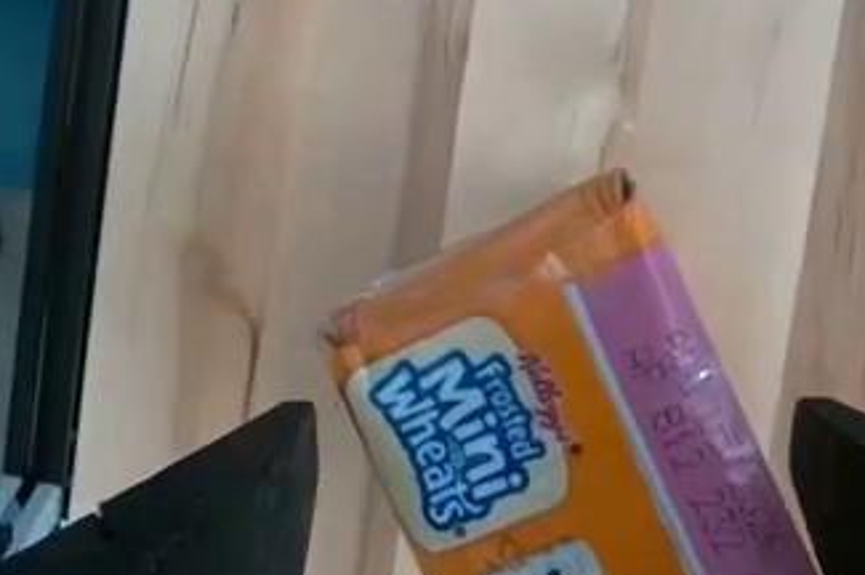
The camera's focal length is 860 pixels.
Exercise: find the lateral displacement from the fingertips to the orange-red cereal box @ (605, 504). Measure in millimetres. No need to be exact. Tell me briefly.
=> Roughly 3 millimeters right.
